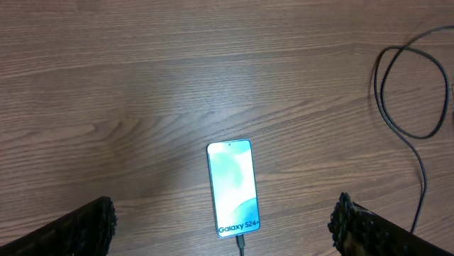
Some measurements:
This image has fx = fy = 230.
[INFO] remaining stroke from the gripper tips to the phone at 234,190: 9.2 inches
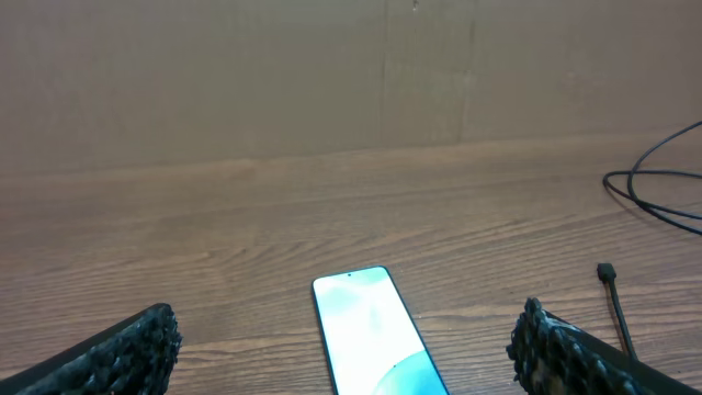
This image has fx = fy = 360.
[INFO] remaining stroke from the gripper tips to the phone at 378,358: 4.6 inches
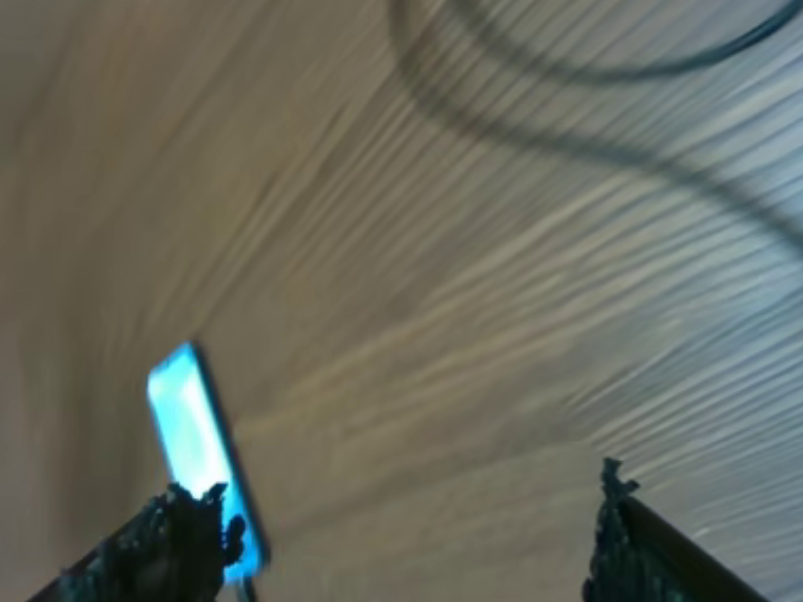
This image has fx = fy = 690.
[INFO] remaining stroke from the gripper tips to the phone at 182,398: 13.1 inches
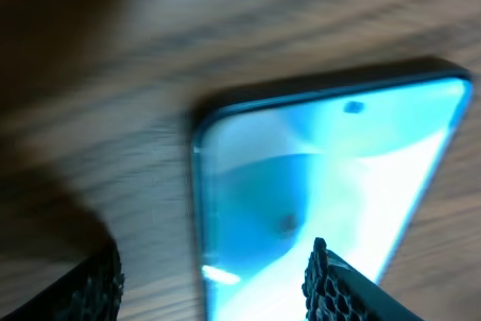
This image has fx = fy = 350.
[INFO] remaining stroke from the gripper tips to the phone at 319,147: 0.3 inches
